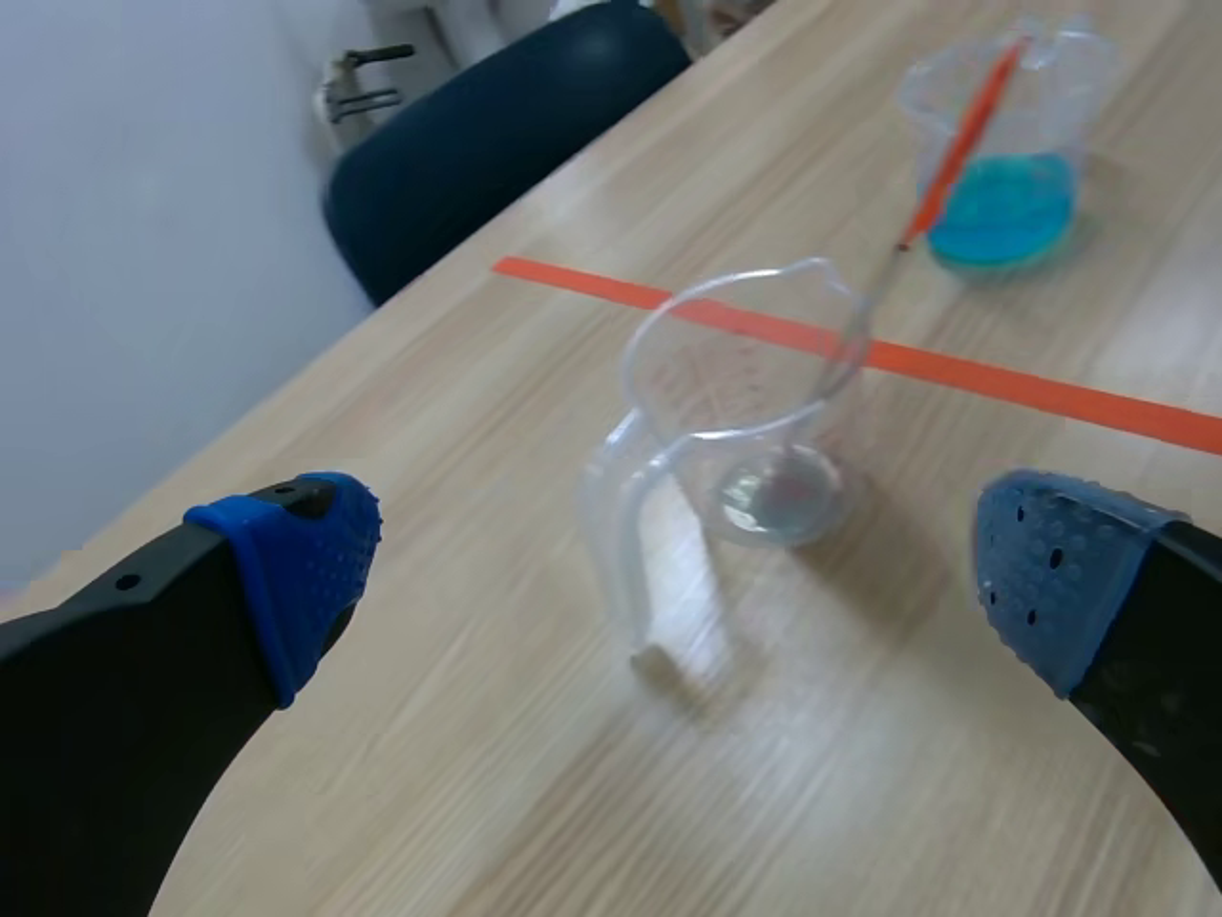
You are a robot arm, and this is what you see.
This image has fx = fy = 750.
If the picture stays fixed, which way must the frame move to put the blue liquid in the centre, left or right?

Right.

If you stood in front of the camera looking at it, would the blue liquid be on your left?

Yes.

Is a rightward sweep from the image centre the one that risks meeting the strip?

Yes.

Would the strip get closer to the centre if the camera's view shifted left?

No.

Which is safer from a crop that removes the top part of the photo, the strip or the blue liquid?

The strip.

